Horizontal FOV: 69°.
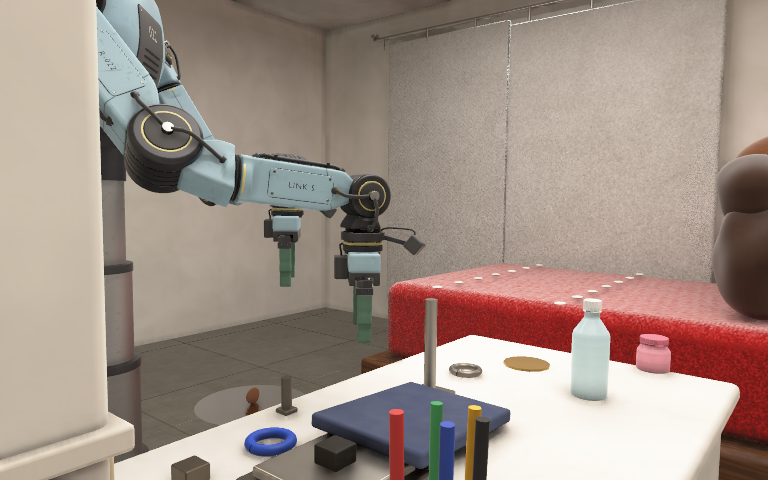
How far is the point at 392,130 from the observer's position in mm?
4920

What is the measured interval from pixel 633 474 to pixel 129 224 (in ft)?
13.291

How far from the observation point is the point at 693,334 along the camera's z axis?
7.243 feet

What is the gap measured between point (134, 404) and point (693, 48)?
143.47 inches

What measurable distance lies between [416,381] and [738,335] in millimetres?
1628

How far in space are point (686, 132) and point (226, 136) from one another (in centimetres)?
343.2

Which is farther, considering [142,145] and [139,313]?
[139,313]

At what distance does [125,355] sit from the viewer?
1.071 meters

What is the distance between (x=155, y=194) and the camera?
4.268 meters

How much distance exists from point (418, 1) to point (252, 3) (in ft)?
4.592

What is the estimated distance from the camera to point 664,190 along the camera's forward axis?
357.2cm

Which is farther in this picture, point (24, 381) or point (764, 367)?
point (764, 367)

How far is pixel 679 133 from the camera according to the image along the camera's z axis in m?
3.501

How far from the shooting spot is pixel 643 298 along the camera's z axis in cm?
273.5

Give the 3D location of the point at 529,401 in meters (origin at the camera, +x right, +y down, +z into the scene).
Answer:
(0.261, 0.290, 1.011)

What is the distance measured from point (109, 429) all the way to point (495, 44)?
4308 millimetres

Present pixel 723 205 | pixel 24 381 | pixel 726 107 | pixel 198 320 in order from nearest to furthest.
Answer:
pixel 24 381
pixel 723 205
pixel 726 107
pixel 198 320

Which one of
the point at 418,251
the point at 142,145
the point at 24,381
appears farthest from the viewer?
the point at 418,251

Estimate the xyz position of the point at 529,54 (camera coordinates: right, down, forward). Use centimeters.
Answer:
(105.7, -134.8, 409.0)

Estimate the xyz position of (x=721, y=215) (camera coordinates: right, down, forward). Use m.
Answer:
(2.095, -0.152, 3.495)

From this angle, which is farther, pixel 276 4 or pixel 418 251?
pixel 276 4

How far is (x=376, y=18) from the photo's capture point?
5.123 metres

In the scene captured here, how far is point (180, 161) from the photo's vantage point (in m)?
0.732
